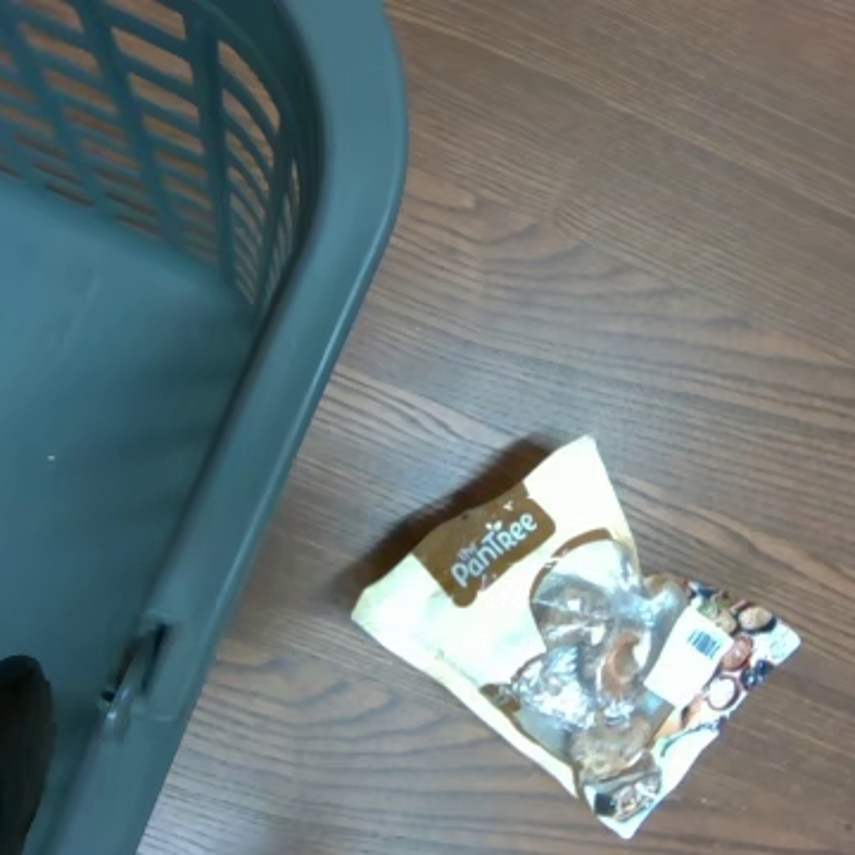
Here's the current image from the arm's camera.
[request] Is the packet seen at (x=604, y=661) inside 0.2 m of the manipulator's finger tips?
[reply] Nope.
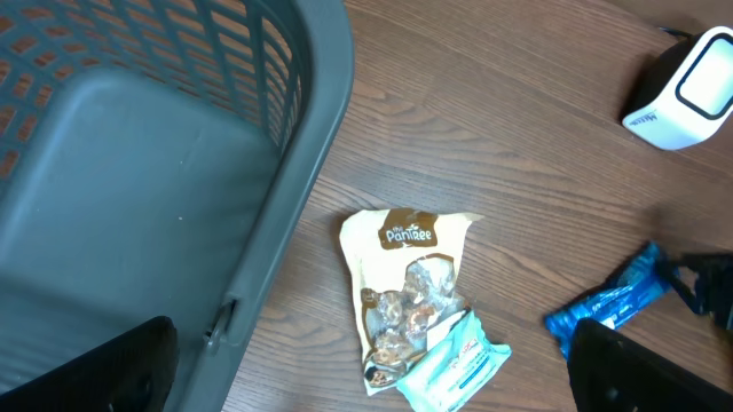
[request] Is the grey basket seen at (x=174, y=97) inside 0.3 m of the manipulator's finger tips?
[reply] Nope.
